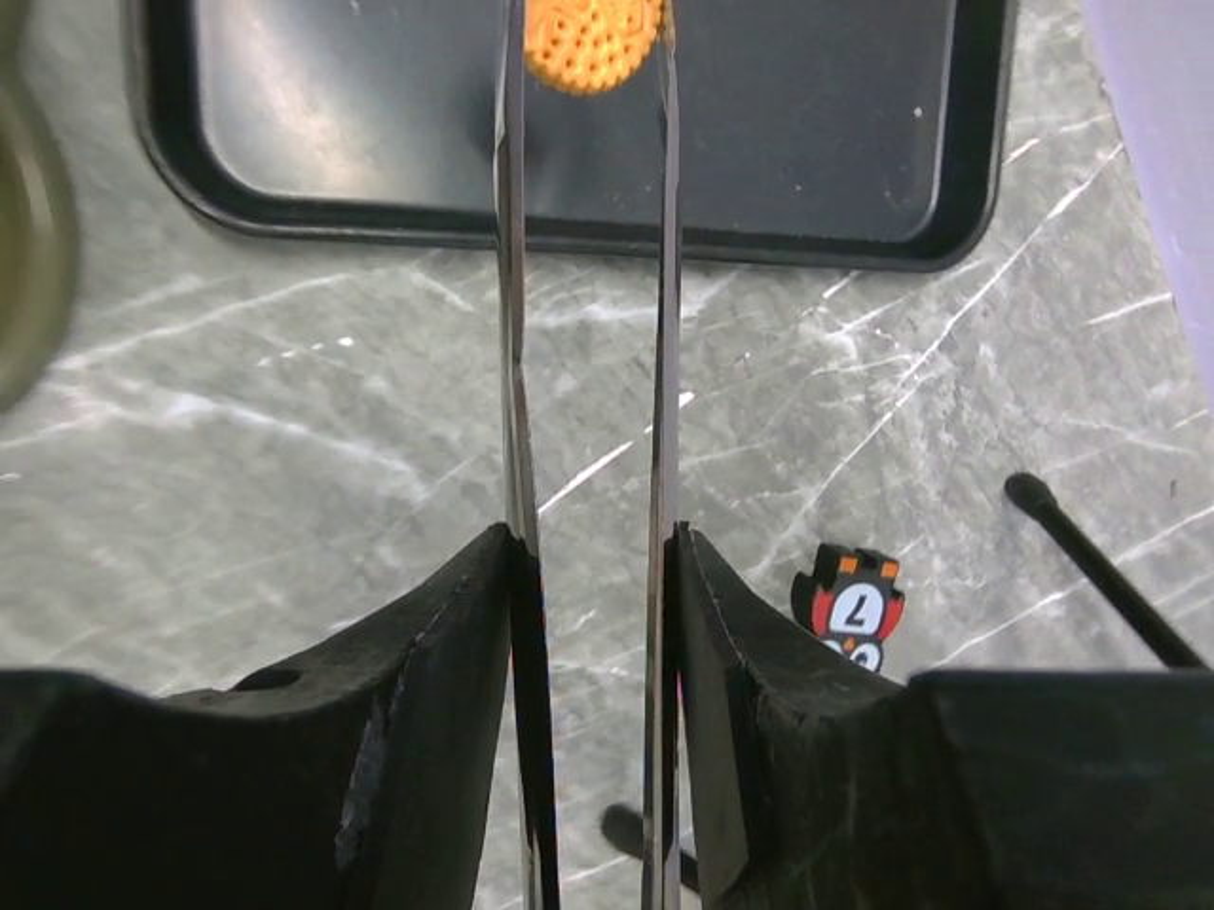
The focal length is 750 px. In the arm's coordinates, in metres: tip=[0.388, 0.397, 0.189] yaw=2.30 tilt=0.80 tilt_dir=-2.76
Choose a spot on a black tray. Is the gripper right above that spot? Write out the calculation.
Black tray: pixel (296, 118)
Spot straight below the gripper: (478, 445)
Gap right in the image ≈ -0.062 m
Gap up in the image ≈ 0.120 m
Image right, in the arm's axes = (cos(yaw), sin(yaw)) = (cos(2.30), sin(2.30)) = (-0.666, 0.746)
Image up, in the arm's axes = (-sin(yaw), cos(yaw)) = (-0.746, -0.666)
Move = gap right · image right + gap up · image up = -0.062 · (-0.666, 0.746) + 0.120 · (-0.746, -0.666) = (-0.048, -0.126) m
New position = tip + move = (0.388, 0.397) + (-0.048, -0.126) = (0.340, 0.271) m
Length of the move = √((-0.048)² + (-0.126)²) = 0.135 m
Lined up (within 0.02 m)? 0.135 ≥ 0.02, so no
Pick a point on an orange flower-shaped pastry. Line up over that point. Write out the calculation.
Orange flower-shaped pastry: pixel (583, 46)
Spot straight below the gripper: (478, 445)
Gap right in the image ≈ 0.018 m
Gap up in the image ≈ 0.121 m
Image right, in the arm's axes = (cos(yaw), sin(yaw)) = (cos(2.30), sin(2.30)) = (-0.666, 0.746)
Image up, in the arm's axes = (-sin(yaw), cos(yaw)) = (-0.746, -0.666)
Move = gap right · image right + gap up · image up = 0.018 · (-0.666, 0.746) + 0.121 · (-0.746, -0.666) = (-0.102, -0.067) m
New position = tip + move = (0.388, 0.397) + (-0.102, -0.067) = (0.286, 0.330) m
Length of the move = √((-0.102)² + (-0.067)²) = 0.122 m
Already lined up (within 0.02 m)? 0.122 ≥ 0.02, so no
